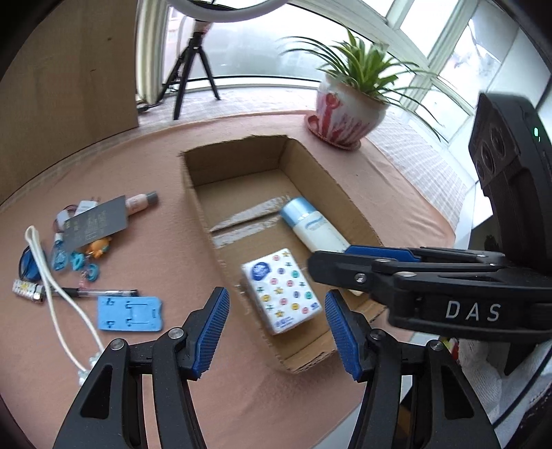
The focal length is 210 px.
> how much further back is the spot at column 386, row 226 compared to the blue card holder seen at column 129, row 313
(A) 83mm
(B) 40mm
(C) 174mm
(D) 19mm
C
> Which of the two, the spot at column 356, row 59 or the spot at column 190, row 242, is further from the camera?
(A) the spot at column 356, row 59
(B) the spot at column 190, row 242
A
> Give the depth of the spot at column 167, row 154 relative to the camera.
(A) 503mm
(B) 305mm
B
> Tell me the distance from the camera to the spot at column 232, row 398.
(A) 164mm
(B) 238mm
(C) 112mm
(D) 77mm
A
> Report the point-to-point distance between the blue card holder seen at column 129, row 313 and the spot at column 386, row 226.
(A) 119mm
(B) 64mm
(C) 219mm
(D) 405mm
D
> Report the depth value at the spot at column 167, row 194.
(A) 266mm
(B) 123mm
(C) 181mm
A
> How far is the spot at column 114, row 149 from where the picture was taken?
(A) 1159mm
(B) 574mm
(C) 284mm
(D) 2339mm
C
